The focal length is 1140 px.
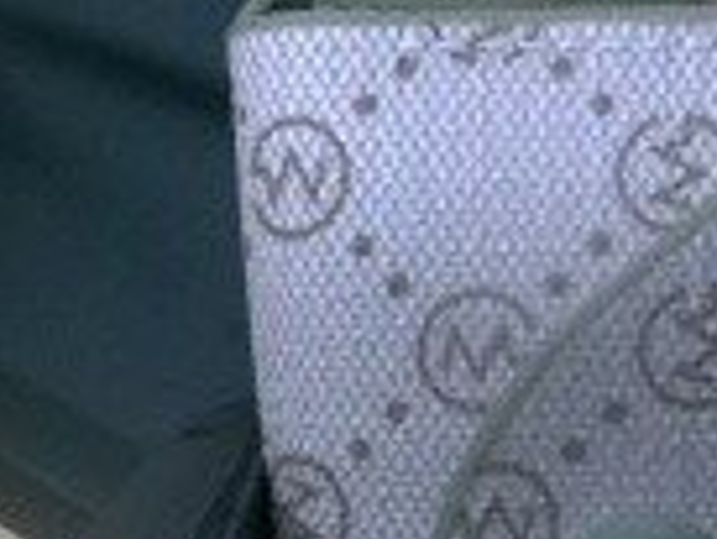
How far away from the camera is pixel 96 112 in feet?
0.87

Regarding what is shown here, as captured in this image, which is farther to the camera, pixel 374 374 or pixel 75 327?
pixel 75 327

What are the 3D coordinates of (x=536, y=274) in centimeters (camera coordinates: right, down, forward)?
(1.2, 0.0, 7.5)

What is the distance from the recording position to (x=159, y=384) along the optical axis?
24.8 cm

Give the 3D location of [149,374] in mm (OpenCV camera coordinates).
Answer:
(-44, 23, 249)

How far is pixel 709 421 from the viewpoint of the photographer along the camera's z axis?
0.238ft

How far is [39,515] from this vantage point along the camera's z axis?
238 millimetres

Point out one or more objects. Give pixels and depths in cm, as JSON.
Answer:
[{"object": "pouch", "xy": [667, 431], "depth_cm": 7.3}]

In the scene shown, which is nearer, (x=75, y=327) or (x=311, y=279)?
(x=311, y=279)

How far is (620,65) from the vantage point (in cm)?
7.4

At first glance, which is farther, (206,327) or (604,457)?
(206,327)

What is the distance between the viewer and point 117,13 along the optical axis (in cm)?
26.7

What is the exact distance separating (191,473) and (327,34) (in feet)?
0.11

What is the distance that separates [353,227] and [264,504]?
0.02 meters

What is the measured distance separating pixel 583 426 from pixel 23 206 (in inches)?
8.52

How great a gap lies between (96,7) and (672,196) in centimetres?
21.7

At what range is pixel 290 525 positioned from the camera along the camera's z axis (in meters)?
0.08

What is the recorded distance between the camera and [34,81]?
27.4 centimetres
